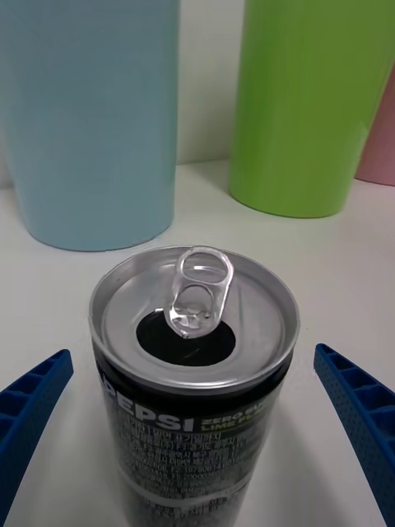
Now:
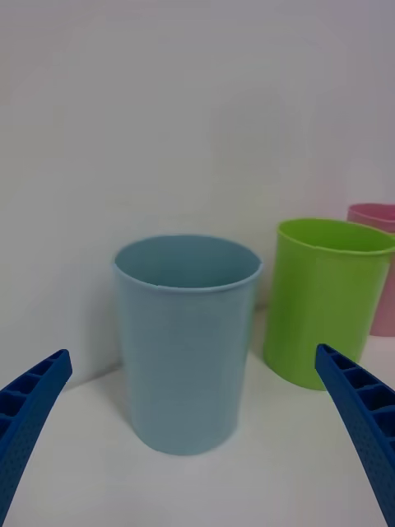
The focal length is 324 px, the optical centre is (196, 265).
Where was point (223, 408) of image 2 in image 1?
[128, 183]
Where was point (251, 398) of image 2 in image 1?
[195, 217]
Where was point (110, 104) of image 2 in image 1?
out of view
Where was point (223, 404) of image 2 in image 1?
[127, 177]
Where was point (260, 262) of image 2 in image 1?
out of view
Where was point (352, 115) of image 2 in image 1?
out of view
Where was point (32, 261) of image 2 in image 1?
out of view
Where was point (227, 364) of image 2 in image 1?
[122, 96]
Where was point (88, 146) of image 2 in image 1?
out of view
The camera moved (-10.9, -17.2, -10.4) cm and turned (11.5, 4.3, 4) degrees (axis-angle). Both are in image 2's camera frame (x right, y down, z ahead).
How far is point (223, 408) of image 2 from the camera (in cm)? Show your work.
In image 1: (128, 183)
Lens distortion: small
Without the rotation = (128, 183) rotated by (-11.5, -4.3, -4) degrees = (101, 254)
Shift in y = 254 - 408 = -154 px
Pixels from centre = 254 - 265 = -11 px
Depth = (focal length · move down - pixels from centre · move ahead) / shift = (324 · (-17.2) - (-11) · (-10.4)) / (-154) = (-5572.8 - 114.4) / (-154) = -5687.2 / (-154) = 36.9 cm
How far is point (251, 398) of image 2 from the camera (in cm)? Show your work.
In image 1: (195, 217)
Lens distortion: small
Without the rotation = (195, 217) rotated by (-11.5, -4.3, -4) degrees = (170, 283)
Shift in y = 283 - 398 = -115 px
Pixels from centre = 283 - 265 = 18 px
Depth = (focal length · move down - pixels from centre · move ahead) / shift = (324 · (-17.2) - 18 · (-10.4)) / (-115) = (-5572.8 - (-187.2)) / (-115) = -5385.6 / (-115) = 46.8 cm
